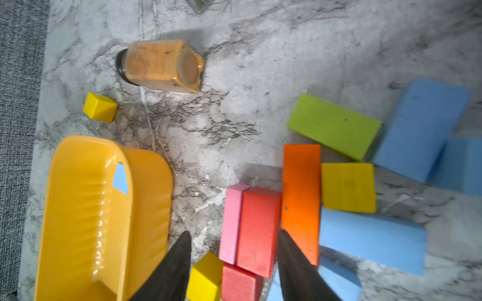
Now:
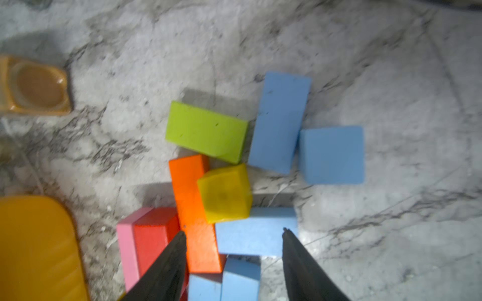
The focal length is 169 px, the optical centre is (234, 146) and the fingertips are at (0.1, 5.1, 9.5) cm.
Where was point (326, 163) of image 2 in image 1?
out of view
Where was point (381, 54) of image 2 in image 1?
out of view
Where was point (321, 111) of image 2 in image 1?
[469, 128]
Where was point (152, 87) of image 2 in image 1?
[276, 81]
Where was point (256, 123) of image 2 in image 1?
[392, 125]
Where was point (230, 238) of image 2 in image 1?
[339, 232]
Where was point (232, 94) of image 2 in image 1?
[360, 97]
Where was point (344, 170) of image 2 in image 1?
out of view
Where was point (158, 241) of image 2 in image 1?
[265, 213]
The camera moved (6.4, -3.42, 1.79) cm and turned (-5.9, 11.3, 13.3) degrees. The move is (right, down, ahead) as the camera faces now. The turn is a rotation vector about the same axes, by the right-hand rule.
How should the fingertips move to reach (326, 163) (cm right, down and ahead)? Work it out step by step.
Same point in image 1: out of view, so can't triangulate
Depth by eye ~ 9.5 cm
Right of the camera = (x - centre x) * depth / focal length = (326 - 234) * 9.5 / 169 = 5.2 cm
Down from the camera = (y - centre y) * depth / focal length = (163 - 146) * 9.5 / 169 = 1.0 cm
Offset = (right, down, depth) - fingertips = (5.2, 1.0, 9.5) - (0.1, 5.1, 9.5) = (5.1, -4.1, 0.0) cm
Would the fingertips close on that exact spot? no
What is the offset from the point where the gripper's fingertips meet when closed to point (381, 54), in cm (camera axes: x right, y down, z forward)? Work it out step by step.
Same point in image 1: out of view, so can't triangulate
Depth by eye ~ 10.9 cm
Right of the camera ~ 9.6 cm
Down from the camera ~ -5.5 cm
Offset = (right, down, depth) - fingertips = (9.6, -5.5, 10.9) - (0.1, 5.1, 9.5) = (9.5, -10.6, 1.4) cm
Would the fingertips close on that exact spot? no
